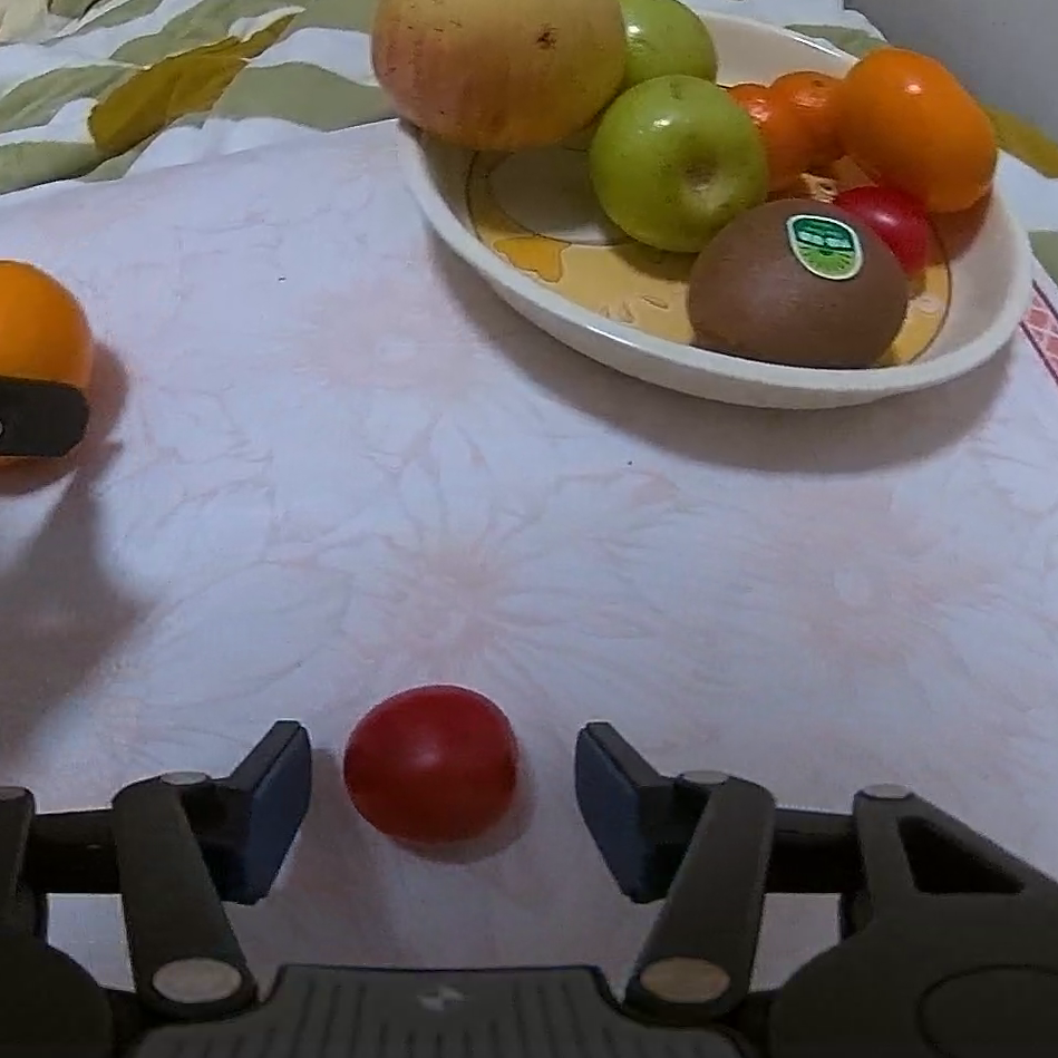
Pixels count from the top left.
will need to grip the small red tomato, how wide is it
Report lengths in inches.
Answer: 1.4 inches
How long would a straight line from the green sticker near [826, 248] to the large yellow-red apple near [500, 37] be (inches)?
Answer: 3.8 inches
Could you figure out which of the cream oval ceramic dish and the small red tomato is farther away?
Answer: the cream oval ceramic dish
